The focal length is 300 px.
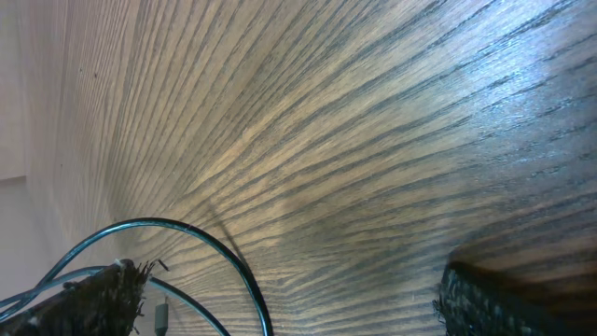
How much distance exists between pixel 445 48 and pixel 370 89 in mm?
25

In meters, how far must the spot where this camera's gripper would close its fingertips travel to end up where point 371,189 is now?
0.04

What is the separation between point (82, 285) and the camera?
7.4 centimetres

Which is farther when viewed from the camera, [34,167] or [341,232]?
[34,167]

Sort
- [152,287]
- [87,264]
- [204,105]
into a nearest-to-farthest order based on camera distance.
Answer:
[204,105], [152,287], [87,264]

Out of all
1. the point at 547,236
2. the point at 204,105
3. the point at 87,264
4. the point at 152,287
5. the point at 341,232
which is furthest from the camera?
the point at 87,264

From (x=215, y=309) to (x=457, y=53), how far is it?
0.22 metres

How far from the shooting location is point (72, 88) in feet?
1.07

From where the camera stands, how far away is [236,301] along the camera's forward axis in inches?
7.67

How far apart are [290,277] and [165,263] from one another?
16.0 cm

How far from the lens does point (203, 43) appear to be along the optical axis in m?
0.15

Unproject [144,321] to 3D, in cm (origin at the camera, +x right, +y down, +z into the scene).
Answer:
(-17.7, 18.1, 35.0)

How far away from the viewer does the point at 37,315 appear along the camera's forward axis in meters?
0.06

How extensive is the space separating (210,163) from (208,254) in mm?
68

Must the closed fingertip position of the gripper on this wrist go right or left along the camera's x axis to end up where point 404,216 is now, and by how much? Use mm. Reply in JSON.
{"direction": "right", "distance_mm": 37}

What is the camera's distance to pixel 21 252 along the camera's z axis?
823 mm

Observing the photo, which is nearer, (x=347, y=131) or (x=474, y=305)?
(x=474, y=305)

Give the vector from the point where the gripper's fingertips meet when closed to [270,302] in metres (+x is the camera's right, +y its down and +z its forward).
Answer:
(-0.014, 0.041, 0.074)

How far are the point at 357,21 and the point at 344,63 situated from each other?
13 mm

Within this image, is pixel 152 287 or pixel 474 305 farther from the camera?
pixel 152 287

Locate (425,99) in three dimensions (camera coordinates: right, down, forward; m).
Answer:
(0.038, -0.020, 0.088)

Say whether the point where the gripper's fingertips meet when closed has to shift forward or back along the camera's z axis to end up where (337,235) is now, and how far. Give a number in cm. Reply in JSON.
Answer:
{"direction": "forward", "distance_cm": 2.9}

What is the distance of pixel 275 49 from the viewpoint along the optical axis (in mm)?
121

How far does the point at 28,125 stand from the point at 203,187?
2.093ft

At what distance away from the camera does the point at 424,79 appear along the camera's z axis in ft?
0.29

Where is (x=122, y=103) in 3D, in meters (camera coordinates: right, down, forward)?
(-0.139, -0.051, 0.241)

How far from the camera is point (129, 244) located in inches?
12.61
